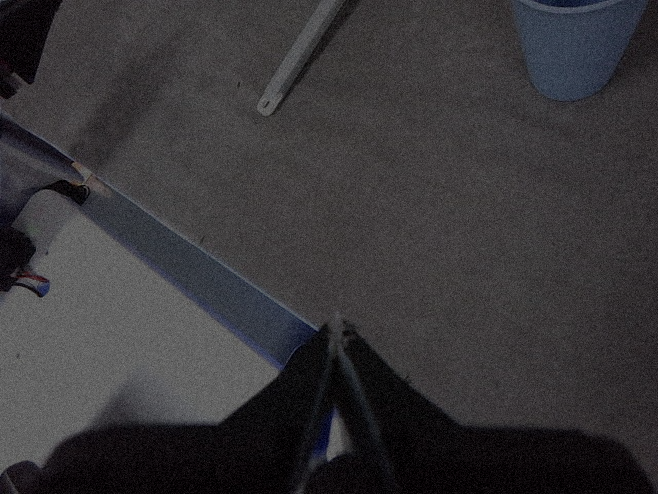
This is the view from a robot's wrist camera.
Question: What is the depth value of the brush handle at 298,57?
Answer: 0.431 meters

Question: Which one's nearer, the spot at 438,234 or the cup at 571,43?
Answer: the cup at 571,43

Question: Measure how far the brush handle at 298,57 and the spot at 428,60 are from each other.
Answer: 0.122 meters

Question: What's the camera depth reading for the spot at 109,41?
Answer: 0.546 meters

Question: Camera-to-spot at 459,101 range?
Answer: 0.365 meters

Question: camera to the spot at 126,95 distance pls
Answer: 0.509 meters

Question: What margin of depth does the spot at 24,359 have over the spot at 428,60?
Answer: 0.072 meters

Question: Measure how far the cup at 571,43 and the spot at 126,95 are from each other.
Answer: 0.441 meters

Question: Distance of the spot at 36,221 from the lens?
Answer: 0.502 meters

